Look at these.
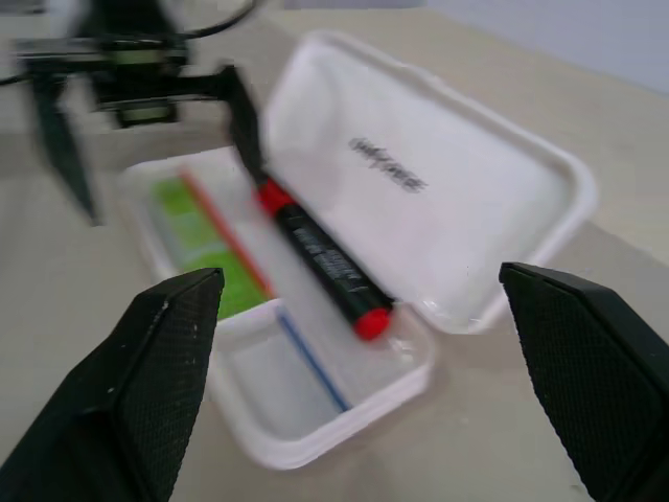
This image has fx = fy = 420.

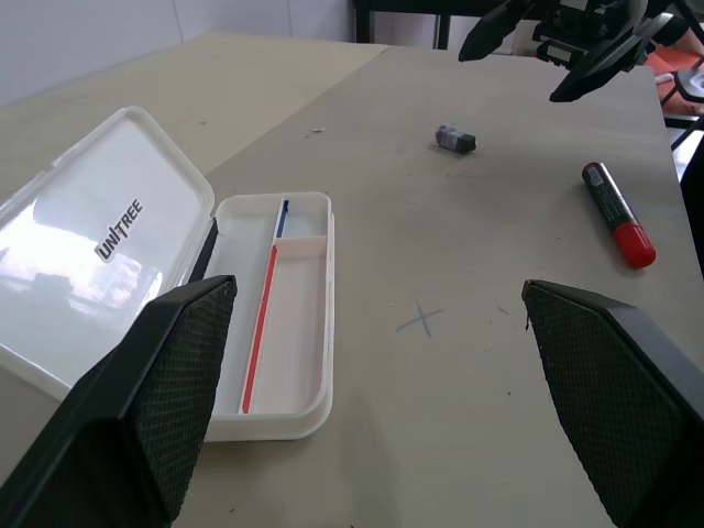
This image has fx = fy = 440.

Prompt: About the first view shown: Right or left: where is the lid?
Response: right

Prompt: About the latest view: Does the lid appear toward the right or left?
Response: left

